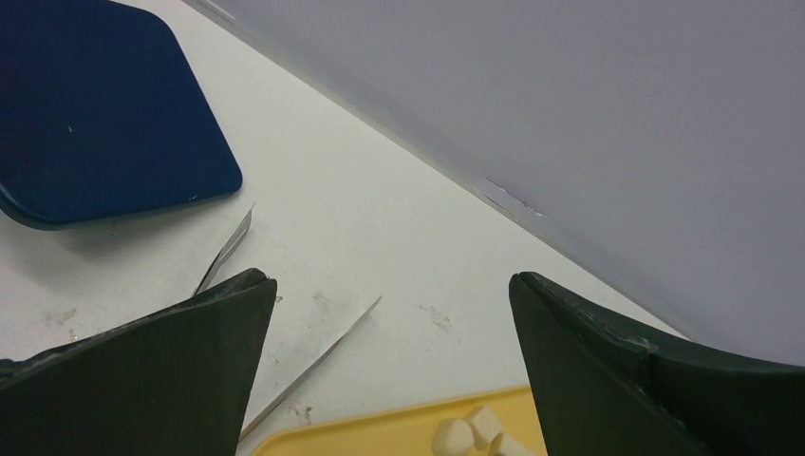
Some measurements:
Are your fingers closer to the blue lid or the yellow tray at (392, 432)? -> the yellow tray
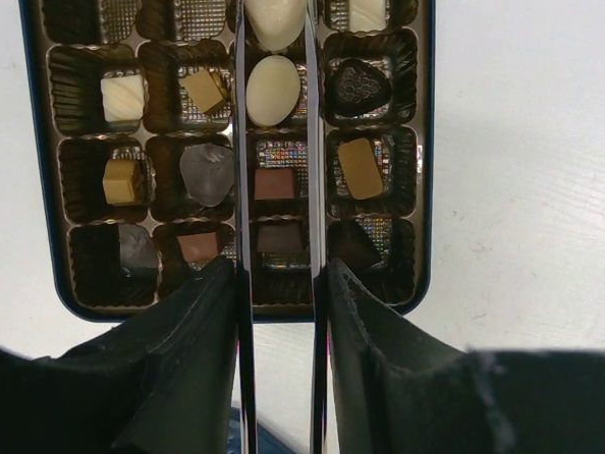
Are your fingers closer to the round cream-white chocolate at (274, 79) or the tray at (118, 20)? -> the round cream-white chocolate
